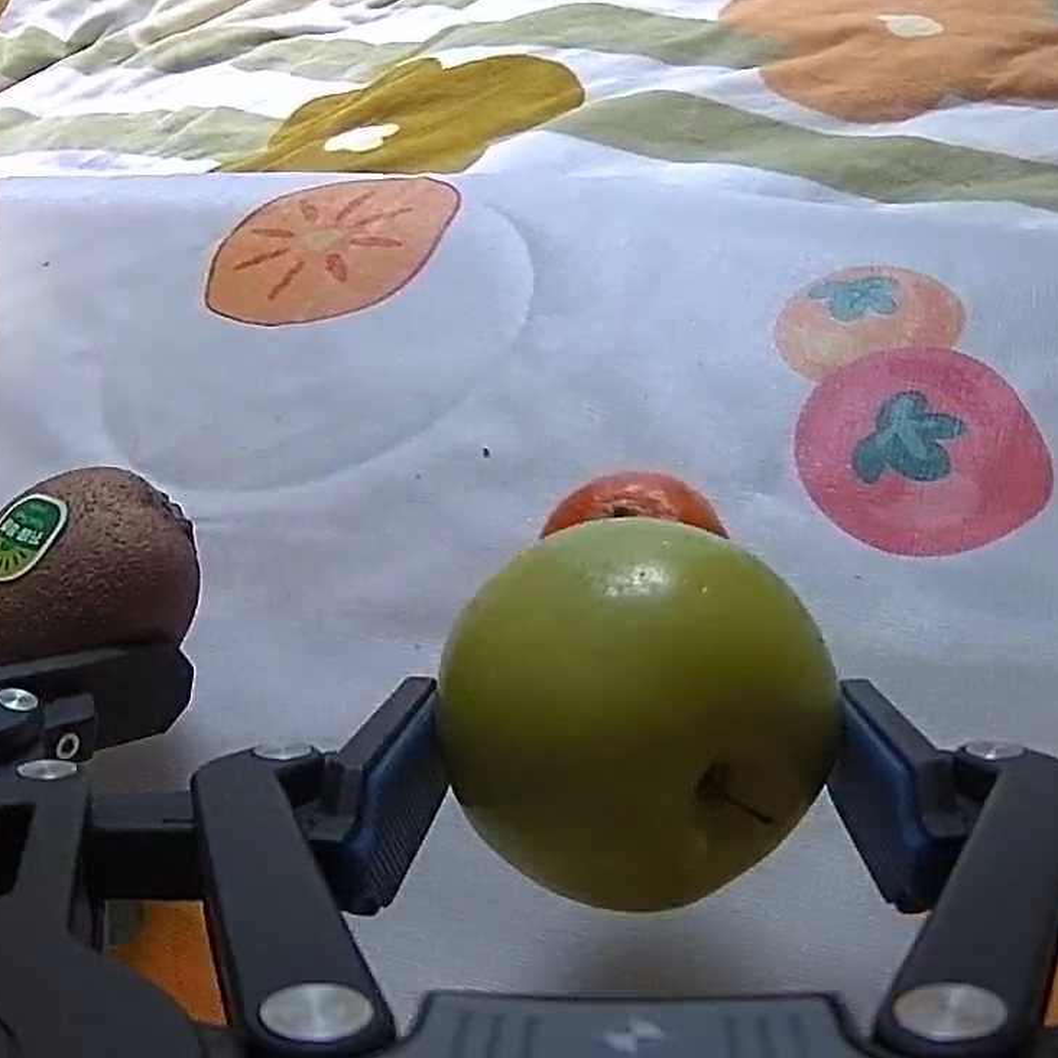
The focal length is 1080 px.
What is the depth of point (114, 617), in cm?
17.5
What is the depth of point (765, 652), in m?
0.12
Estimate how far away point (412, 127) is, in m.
0.71
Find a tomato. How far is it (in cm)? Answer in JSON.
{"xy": [915, 447], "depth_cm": 23.3}
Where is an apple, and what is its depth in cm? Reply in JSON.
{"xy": [633, 688], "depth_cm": 11.3}
